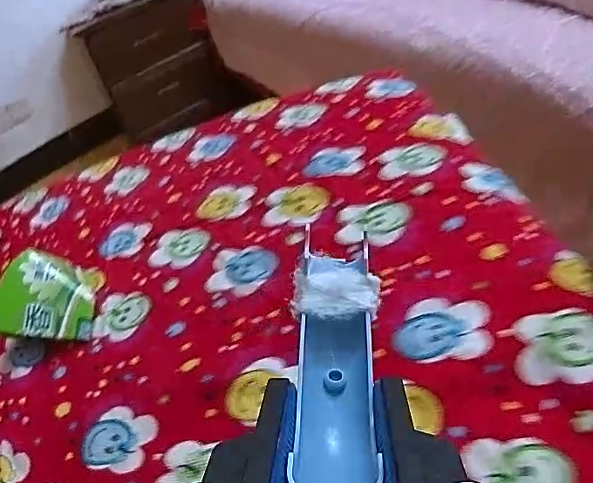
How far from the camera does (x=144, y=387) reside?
240 millimetres

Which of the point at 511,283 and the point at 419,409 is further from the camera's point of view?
the point at 511,283

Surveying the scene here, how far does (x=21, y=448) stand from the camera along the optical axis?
230 mm

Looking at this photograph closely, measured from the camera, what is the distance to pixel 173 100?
5.900ft

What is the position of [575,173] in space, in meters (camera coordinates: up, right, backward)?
(0.087, 0.347, -0.607)

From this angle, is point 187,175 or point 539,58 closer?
point 187,175

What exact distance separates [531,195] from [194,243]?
548 millimetres

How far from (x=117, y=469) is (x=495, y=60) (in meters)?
0.697

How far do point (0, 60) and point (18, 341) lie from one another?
1.888 meters

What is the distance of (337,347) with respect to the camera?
124 mm

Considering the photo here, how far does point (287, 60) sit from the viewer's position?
129.3 centimetres

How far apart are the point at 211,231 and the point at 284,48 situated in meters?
1.051

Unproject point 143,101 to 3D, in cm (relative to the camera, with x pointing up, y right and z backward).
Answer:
(47.6, -52.8, -175.9)

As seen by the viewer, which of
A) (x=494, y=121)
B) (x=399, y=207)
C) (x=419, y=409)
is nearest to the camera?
(x=419, y=409)

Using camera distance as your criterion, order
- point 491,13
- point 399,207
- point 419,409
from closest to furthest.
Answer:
1. point 419,409
2. point 399,207
3. point 491,13

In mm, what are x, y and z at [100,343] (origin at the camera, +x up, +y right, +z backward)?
(-54, -107, -276)

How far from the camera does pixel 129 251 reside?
0.336 metres

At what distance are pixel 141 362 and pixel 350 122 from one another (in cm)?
22.2

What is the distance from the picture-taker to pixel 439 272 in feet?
0.781

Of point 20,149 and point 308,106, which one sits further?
point 20,149

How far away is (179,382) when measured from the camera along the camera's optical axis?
23.6cm

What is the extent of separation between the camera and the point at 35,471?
21.7 centimetres

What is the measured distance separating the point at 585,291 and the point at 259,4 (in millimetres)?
1322
